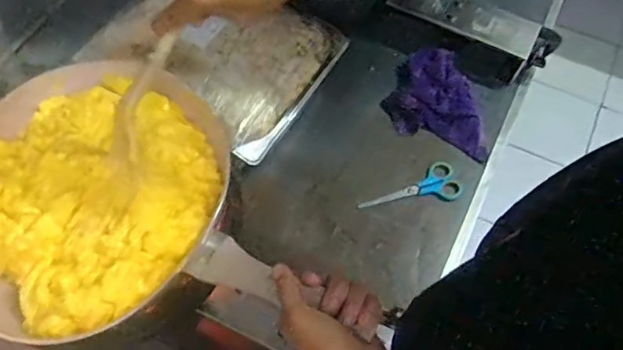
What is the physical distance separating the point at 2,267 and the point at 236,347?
0.283 meters

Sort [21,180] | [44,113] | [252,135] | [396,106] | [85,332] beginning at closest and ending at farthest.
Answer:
[85,332], [21,180], [44,113], [252,135], [396,106]

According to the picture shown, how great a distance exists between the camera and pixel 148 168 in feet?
1.827

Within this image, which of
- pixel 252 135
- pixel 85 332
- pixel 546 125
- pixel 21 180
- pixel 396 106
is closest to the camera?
pixel 85 332

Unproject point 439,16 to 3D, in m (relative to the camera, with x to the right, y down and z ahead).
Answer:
(0.207, -0.257, 0.896)

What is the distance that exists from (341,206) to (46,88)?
0.412m

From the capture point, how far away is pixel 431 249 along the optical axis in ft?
2.542

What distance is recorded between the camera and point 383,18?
36.85 inches

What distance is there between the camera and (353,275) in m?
0.754

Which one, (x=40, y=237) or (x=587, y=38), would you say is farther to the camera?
(x=587, y=38)

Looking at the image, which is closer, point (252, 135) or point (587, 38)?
point (252, 135)

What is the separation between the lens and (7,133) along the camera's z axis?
2.060 ft

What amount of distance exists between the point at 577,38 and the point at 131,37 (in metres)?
1.662

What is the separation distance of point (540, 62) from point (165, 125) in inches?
23.93

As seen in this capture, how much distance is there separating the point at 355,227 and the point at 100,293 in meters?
0.382

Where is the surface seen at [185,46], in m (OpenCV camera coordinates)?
(-0.179, -0.182, 0.785)

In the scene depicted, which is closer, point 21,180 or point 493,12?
point 21,180

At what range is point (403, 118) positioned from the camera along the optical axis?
866 mm

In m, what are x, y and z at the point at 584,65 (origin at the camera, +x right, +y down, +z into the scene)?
(0.961, -0.385, 1.943)

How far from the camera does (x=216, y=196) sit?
0.593 meters

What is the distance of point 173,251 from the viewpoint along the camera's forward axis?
537 millimetres

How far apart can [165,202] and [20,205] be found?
0.150 metres

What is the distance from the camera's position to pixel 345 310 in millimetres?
455
